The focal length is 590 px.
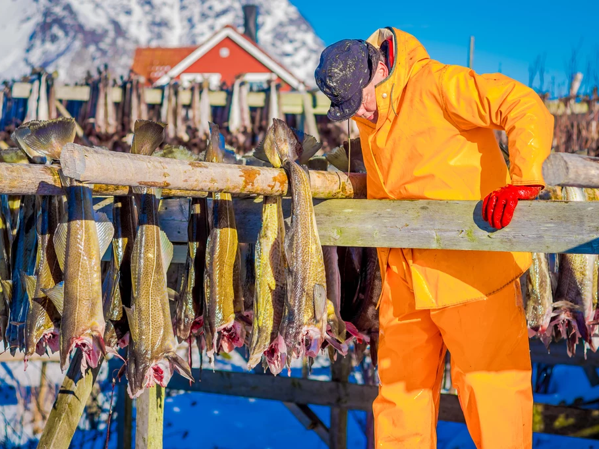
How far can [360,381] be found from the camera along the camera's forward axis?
30.7 feet

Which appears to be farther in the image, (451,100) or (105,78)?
(105,78)

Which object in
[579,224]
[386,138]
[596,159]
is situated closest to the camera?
[579,224]

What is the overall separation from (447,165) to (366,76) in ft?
1.83

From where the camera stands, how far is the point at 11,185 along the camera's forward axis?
7.72ft

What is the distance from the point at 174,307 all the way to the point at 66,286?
0.93 metres

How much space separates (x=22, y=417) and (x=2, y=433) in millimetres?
436

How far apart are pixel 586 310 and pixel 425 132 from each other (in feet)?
5.69

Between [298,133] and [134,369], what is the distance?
1390 mm

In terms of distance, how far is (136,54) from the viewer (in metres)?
31.3

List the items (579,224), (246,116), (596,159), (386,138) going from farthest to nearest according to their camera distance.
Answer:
(246,116)
(596,159)
(386,138)
(579,224)

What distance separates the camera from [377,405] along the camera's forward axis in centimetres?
290

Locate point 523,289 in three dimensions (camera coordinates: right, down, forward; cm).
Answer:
(133, 39, 348)

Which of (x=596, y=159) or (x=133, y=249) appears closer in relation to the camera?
(x=133, y=249)

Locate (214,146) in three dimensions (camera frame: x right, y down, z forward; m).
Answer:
(-0.43, -0.39, 2.98)

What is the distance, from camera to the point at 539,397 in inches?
292

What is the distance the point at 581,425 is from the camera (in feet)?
15.4

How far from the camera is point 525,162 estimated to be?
2.26 meters

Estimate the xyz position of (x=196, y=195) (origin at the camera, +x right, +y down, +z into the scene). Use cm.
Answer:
(-53, -15, 301)

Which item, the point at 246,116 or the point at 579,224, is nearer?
the point at 579,224

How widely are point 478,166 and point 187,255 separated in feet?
5.22

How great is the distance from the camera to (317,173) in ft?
9.54

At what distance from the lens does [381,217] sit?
271cm
